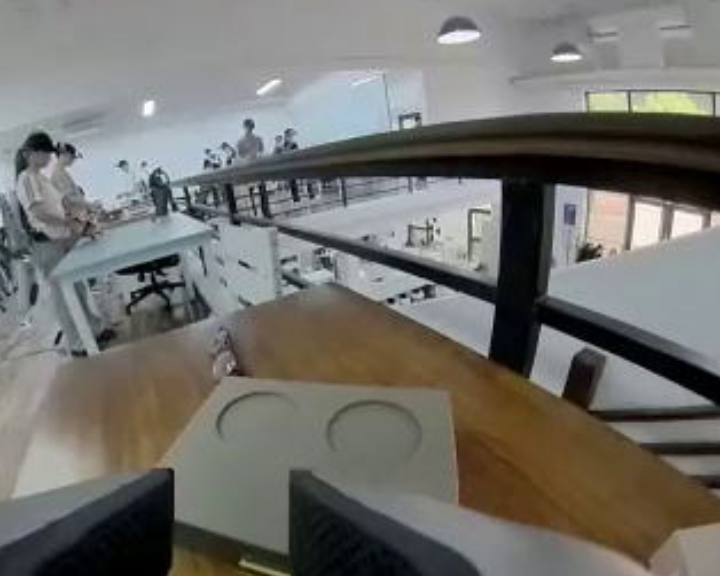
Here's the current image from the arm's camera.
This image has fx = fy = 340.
[request] Identify the one closer to the camera: the surface at 441,462 or the surface at 40,21.
[reply] Pretty sure it's the surface at 441,462.
[request] Which is closer to where the photo was taken from, the surface at 67,402 or the box located at 315,450?
[reply] Looks like the box located at 315,450.
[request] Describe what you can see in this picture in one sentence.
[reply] A gripper faces a flat grey piece with two round recesses on a brown wooden table beside a dark railing, with people and more tables in a bright, white-walled space beyond.
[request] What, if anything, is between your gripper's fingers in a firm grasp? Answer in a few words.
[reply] Nothing is being held.
[request] Determine whether the surface at 79,253 is located at a distance greater than 340cm from the camera. Return a boolean.
[reply] false
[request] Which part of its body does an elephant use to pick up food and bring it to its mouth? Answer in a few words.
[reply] Its trunk
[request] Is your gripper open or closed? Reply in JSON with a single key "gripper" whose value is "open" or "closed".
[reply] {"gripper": "open"}
